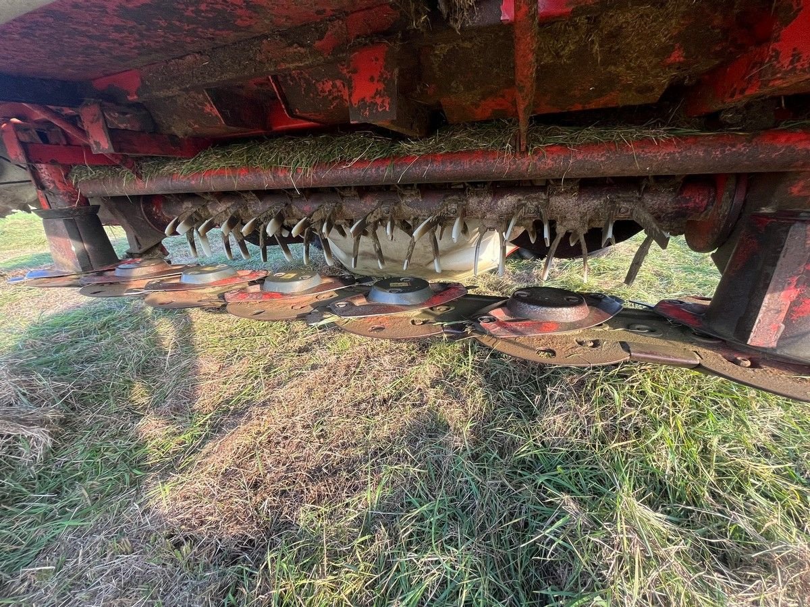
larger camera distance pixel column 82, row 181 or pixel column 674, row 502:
pixel column 82, row 181
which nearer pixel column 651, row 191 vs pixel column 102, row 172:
pixel column 651, row 191
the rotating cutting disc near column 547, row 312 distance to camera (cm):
97
